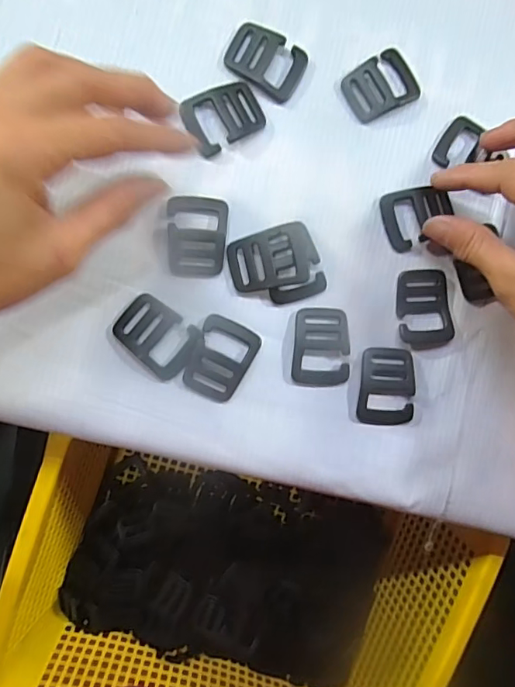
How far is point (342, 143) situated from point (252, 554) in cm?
32.3

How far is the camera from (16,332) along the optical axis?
10.10 inches

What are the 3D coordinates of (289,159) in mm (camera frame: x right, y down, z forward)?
(18, -105, 282)

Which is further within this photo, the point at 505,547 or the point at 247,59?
the point at 505,547

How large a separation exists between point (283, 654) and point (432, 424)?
262 mm

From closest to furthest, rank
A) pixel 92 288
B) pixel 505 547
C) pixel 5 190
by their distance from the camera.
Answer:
pixel 5 190
pixel 92 288
pixel 505 547

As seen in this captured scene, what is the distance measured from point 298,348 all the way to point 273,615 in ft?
0.87

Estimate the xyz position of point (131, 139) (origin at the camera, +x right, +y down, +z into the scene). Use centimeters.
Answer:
(-5.1, -8.2, 19.9)

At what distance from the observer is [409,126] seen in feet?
0.96

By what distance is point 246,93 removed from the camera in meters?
0.28

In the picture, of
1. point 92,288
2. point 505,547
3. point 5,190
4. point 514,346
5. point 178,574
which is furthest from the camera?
point 178,574

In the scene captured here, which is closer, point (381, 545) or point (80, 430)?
point (80, 430)

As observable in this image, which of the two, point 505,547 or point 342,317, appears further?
point 505,547

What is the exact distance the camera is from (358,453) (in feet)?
0.93

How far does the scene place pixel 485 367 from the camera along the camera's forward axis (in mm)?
293

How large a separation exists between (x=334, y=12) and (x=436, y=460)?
269mm

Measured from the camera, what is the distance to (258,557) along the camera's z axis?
0.41m

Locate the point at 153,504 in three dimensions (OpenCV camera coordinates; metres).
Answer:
(-0.085, 0.132, 0.406)

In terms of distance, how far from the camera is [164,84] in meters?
0.27

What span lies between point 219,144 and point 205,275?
0.07m

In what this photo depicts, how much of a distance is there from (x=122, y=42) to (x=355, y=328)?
204 mm

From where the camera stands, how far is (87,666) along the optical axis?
377 mm

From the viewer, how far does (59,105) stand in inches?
7.20
